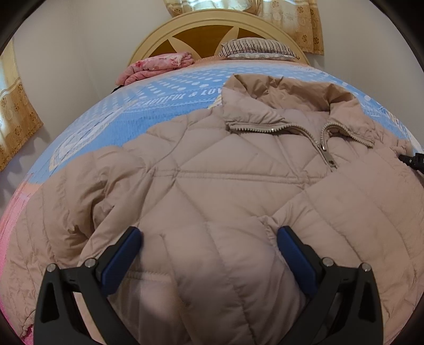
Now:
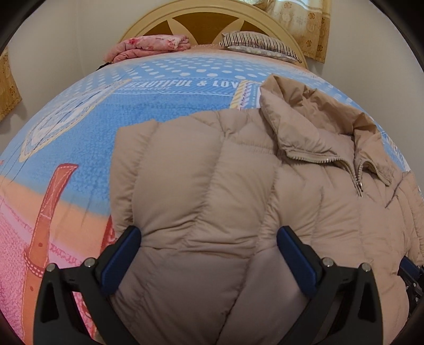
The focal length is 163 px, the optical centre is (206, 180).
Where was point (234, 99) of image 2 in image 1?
[214, 102]
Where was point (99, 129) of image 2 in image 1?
[111, 139]
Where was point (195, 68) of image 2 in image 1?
[191, 82]
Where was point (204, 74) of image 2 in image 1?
[197, 86]
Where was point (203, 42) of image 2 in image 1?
[206, 55]
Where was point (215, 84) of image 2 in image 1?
[203, 93]
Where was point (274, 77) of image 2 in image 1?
[235, 75]
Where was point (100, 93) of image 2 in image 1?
[113, 114]
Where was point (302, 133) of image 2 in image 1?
[247, 112]
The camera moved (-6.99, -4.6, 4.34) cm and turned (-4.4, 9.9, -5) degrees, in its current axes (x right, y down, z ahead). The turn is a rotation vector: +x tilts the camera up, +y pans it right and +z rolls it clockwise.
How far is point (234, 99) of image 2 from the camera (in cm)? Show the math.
In image 1: (214, 102)
Lens distortion: too large to triangulate
Depth by eye ≈ 25.6 cm
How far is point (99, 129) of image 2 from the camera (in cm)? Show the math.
In image 1: (111, 139)
Lens distortion: too large to triangulate
Depth by eye ≈ 19.4 cm
